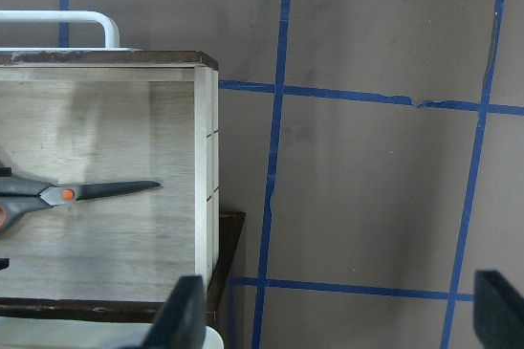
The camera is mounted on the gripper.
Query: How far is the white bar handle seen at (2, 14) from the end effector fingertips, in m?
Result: 0.359
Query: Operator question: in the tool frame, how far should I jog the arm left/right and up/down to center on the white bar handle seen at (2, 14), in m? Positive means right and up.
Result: -0.260, 0.126
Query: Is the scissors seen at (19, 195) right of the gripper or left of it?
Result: left
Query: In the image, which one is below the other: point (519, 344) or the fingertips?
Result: point (519, 344)
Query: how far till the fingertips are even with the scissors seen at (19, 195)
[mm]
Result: 235
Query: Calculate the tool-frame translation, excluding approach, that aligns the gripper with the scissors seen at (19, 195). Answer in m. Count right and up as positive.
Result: -0.267, -0.031
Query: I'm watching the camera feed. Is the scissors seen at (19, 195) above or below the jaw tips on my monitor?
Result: above
